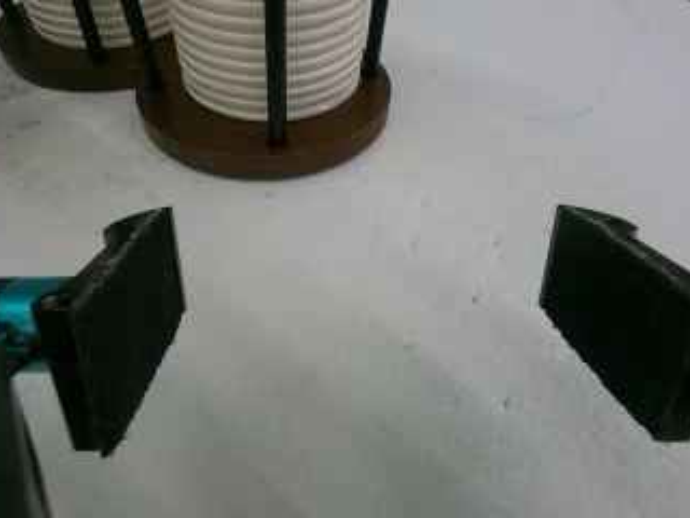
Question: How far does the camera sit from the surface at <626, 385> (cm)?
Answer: 8.3

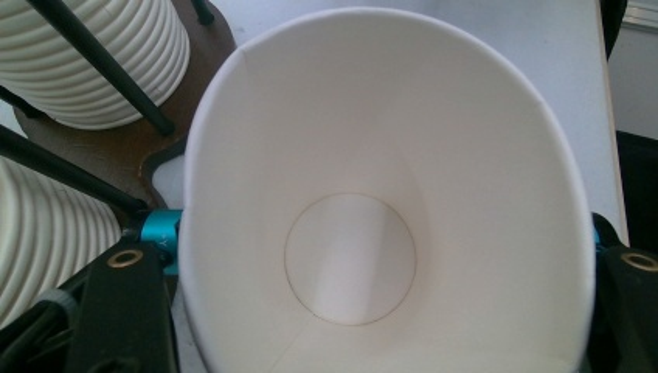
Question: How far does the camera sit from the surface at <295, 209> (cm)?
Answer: 13.4

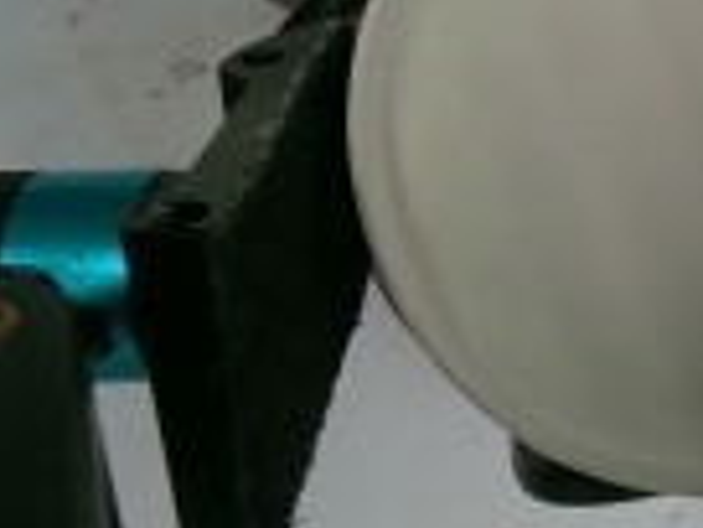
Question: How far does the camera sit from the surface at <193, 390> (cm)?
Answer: 8.3

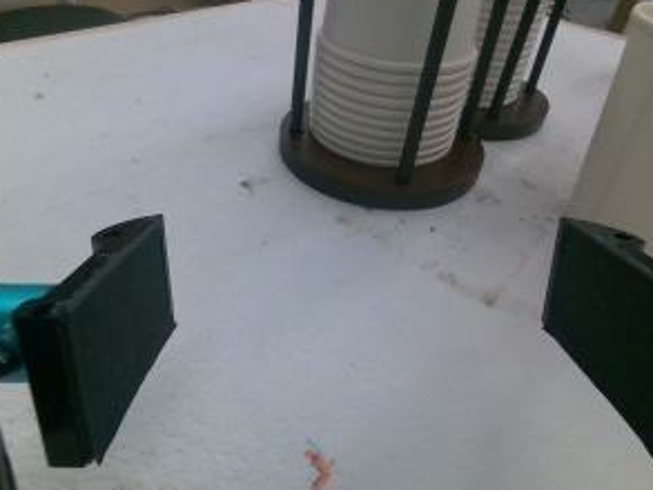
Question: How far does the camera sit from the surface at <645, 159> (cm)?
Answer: 18.6

